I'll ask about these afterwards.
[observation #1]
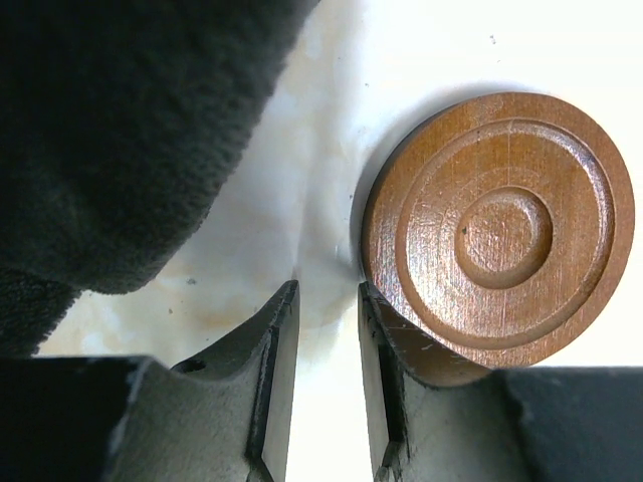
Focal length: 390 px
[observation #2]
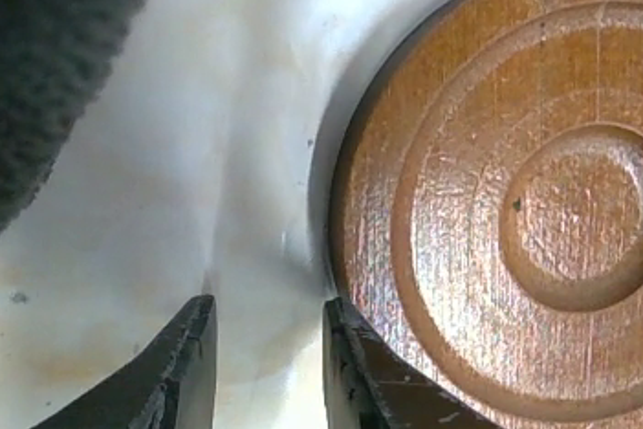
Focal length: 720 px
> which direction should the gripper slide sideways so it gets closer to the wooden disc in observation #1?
right
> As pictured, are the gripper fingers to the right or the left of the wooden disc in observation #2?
left
